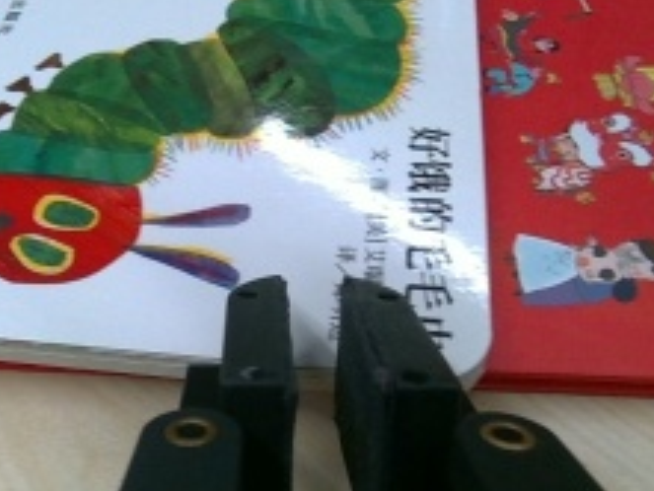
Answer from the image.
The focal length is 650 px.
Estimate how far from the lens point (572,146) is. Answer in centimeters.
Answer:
15.3 cm
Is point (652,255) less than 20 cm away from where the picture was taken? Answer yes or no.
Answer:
yes
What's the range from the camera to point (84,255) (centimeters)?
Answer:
12.3 cm
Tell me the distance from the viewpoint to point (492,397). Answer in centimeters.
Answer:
12.8 cm
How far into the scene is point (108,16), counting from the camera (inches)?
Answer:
6.4 in
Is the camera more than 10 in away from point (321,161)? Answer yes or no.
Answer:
no
